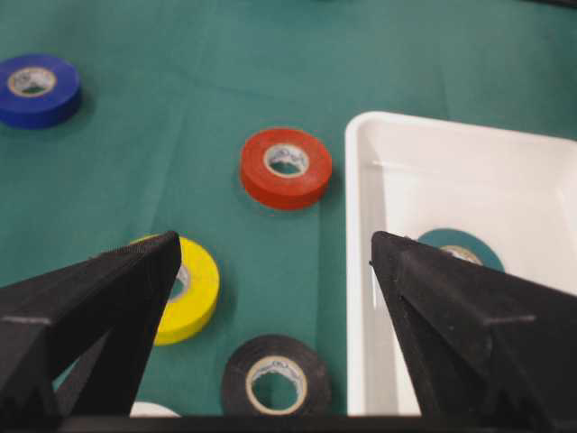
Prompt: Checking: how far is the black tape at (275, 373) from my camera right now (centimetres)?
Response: ~36.7 cm

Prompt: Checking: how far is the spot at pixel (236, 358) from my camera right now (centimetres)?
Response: ~35.6 cm

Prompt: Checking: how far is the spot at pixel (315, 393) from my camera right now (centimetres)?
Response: ~35.0 cm

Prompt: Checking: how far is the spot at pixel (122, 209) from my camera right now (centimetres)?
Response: ~42.6 cm

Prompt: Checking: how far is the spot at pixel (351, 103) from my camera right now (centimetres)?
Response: ~53.8 cm

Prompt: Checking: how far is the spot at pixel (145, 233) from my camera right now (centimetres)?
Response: ~41.7 cm

